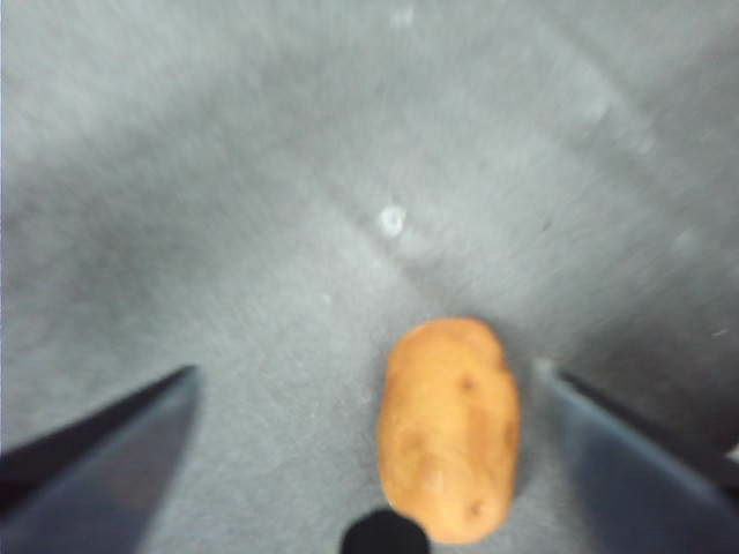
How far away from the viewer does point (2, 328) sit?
253 millimetres

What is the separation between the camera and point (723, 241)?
0.300 m

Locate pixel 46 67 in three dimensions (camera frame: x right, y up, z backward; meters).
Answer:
(-0.189, 0.118, -0.296)

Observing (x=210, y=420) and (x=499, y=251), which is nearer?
(x=210, y=420)

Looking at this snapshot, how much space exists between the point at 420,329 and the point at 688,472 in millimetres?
159

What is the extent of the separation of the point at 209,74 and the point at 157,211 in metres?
0.090

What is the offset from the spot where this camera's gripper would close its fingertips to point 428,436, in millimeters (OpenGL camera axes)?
(20, -39, -74)

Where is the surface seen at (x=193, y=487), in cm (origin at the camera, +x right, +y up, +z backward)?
(-8.5, -9.8, -24.0)

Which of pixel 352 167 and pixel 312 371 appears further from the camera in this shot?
pixel 352 167

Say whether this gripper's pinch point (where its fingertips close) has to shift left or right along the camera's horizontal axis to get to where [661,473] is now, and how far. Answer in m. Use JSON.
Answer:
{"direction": "right", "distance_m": 0.048}

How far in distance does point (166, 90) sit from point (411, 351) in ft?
0.676

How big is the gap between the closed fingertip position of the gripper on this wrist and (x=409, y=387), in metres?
0.089

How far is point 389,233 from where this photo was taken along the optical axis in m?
0.285

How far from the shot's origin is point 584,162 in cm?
30.7

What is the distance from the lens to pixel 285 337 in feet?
0.865

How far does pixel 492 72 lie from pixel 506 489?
0.240 metres

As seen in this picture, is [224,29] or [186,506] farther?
[224,29]

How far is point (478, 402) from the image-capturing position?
212 millimetres

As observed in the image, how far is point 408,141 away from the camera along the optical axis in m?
0.302

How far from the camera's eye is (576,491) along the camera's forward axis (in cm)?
11.6

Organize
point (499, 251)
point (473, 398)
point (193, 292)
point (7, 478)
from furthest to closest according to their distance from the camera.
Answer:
point (499, 251), point (193, 292), point (473, 398), point (7, 478)

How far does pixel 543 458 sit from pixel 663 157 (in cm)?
19.3

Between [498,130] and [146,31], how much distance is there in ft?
0.710

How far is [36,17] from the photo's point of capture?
1.002 ft

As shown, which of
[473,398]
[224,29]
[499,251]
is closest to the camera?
[473,398]

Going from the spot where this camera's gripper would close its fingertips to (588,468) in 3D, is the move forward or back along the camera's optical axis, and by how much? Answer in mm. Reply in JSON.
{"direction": "back", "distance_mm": 23}

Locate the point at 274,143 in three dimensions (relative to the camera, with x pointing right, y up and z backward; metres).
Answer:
(-0.059, 0.075, -0.294)
